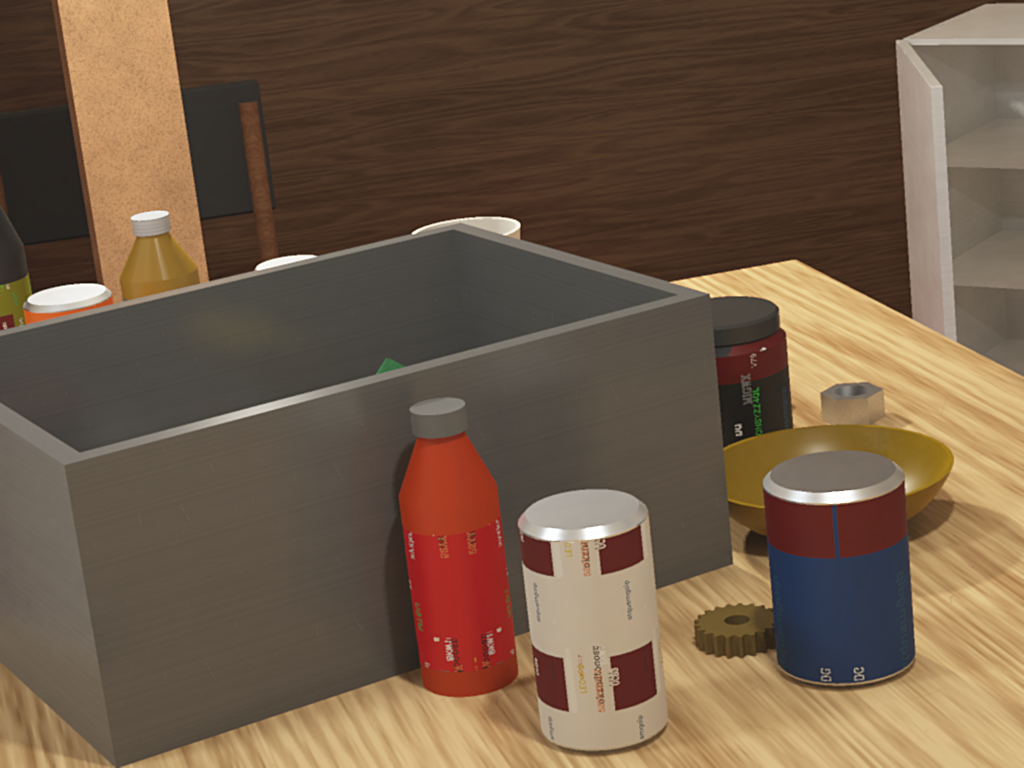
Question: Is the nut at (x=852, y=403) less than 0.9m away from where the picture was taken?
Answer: Nope

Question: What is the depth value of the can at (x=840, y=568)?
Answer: 1.21m

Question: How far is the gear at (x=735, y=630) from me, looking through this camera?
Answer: 1.30m

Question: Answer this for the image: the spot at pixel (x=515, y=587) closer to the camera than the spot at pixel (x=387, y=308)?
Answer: Yep

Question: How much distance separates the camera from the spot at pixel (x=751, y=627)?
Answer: 1.30m

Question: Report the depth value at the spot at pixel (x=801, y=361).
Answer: 1.81m

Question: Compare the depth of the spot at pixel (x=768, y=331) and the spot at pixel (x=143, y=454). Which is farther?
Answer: The spot at pixel (x=768, y=331)

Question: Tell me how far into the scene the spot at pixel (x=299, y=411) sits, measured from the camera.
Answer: 1.26m

